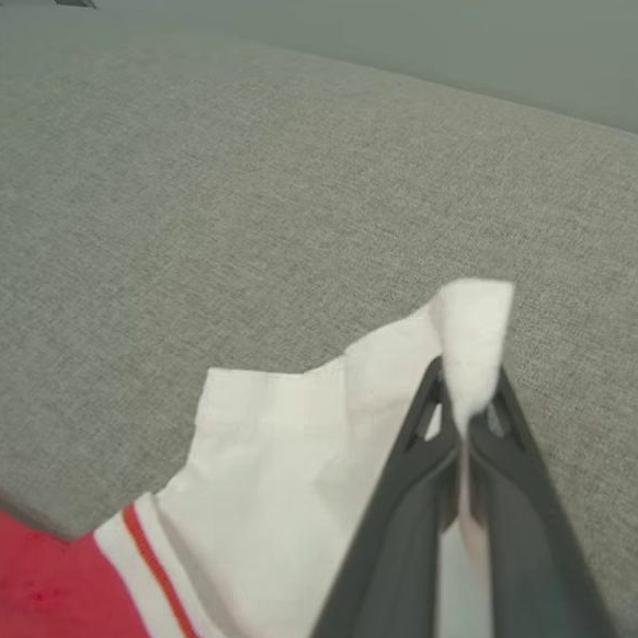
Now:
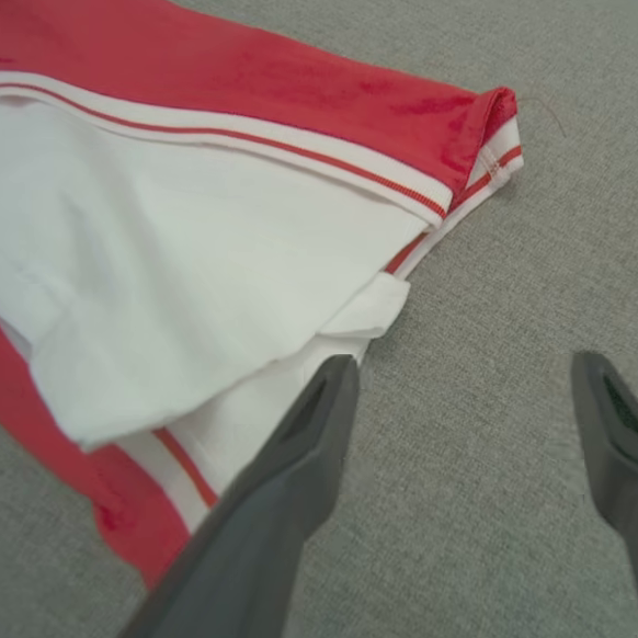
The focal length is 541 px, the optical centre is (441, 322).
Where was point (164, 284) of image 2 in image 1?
out of view
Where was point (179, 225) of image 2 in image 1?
out of view
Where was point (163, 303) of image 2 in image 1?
out of view
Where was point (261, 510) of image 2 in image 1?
on the gripper
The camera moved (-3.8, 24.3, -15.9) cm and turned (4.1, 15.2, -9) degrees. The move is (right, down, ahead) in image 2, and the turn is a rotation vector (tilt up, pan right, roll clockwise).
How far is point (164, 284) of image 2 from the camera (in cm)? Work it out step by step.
Same point in image 1: out of view, so can't triangulate
Depth ≈ 14.0 cm
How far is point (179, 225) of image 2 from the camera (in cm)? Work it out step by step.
Same point in image 1: out of view, so can't triangulate
Depth ≈ 15.9 cm
